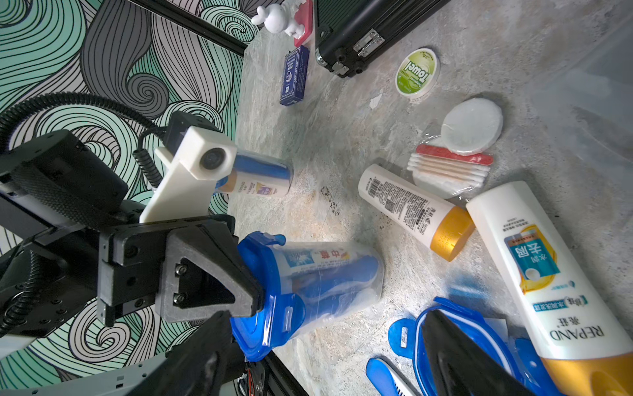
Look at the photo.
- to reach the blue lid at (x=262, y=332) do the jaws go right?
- no
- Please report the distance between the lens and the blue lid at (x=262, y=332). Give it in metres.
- 0.154 metres
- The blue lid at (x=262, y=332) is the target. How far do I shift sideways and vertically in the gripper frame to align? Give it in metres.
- left by 0.042 metres, down by 0.060 metres
